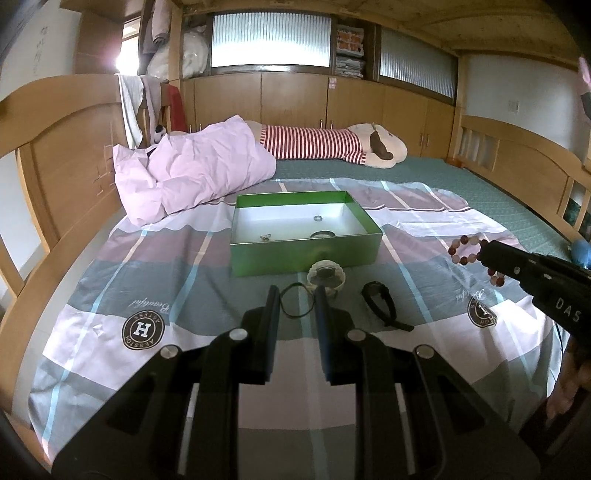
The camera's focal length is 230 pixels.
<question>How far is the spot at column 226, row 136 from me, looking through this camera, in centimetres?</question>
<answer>The camera is 72.1 cm from the spot at column 226, row 136.</answer>
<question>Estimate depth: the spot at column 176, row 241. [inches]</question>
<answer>It's roughly 18.3 in from the lens.</answer>
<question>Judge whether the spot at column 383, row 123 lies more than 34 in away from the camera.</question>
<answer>Yes.</answer>
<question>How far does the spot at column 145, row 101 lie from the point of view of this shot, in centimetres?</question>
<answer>About 61.6 cm from the camera.</answer>
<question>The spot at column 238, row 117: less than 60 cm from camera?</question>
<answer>No.</answer>
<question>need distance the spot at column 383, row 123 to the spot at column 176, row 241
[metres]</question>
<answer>~1.364 m</answer>
